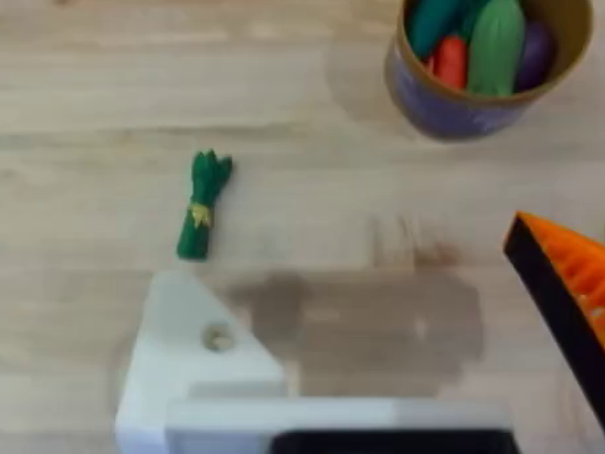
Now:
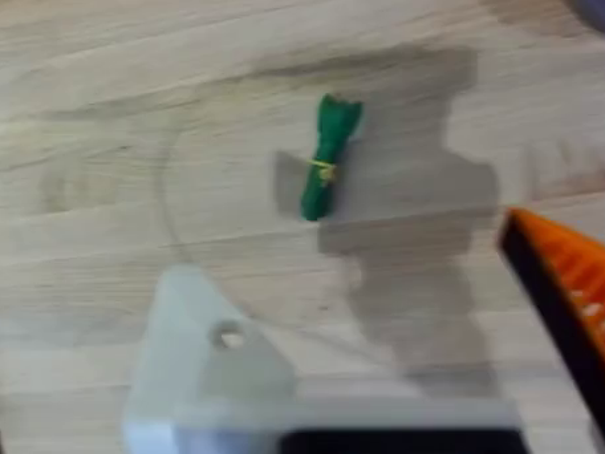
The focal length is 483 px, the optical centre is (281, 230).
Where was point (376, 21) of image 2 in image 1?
[255, 103]
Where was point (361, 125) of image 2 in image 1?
[231, 180]
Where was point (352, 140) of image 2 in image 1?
[223, 191]
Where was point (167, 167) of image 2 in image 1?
[45, 197]
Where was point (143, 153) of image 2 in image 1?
[27, 182]
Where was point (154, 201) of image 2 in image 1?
[23, 226]
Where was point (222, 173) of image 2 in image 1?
[96, 208]
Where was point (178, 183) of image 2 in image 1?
[51, 213]
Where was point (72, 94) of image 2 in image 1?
out of view
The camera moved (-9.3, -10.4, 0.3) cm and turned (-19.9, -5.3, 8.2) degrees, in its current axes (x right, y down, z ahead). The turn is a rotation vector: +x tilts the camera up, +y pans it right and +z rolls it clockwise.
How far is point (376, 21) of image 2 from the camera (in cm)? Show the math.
Match in image 1: (255, 103)
Lens distortion: small
Corrected for the turn = (255, 103) rotated by (19.9, 5.3, -8.2) degrees = (265, -99)
Parallax in y = -99 - 21 = -120 px
Pixels from centre = -99 - 230 = -329 px
Depth = (focal length * move down - pixels from centre * move ahead) / parallax = (483 * (-10.4) - (-329) * 0.3) / (-120) = (-5023.2 - (-98.7)) / (-120) = -4924.5 / (-120) = 41.0 cm
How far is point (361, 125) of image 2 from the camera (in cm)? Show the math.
Match in image 1: (231, 180)
Lens distortion: small
Corrected for the turn = (231, 180) rotated by (19.9, 5.3, -8.2) degrees = (253, 3)
Parallax in y = 3 - 125 = -122 px
Pixels from centre = 3 - 230 = -227 px
Depth = (focal length * move down - pixels from centre * move ahead) / parallax = (483 * (-10.4) - (-227) * 0.3) / (-122) = (-5023.2 - (-68.1)) / (-122) = -4955.1 / (-122) = 40.6 cm
